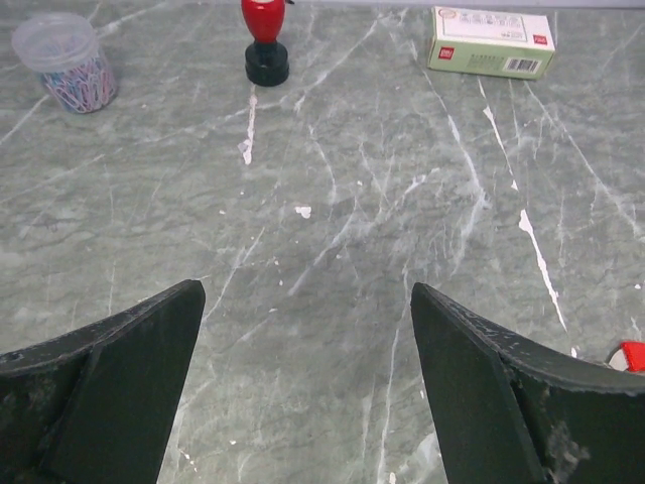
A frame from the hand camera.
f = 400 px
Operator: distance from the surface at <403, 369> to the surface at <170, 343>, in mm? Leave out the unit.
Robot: 179
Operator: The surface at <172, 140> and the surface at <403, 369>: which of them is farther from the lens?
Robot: surface at <172, 140>
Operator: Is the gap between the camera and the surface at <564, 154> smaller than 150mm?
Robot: no
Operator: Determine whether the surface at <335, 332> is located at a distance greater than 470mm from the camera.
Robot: no
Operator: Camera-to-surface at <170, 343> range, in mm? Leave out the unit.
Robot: 118
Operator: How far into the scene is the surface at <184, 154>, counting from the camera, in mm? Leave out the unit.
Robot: 328
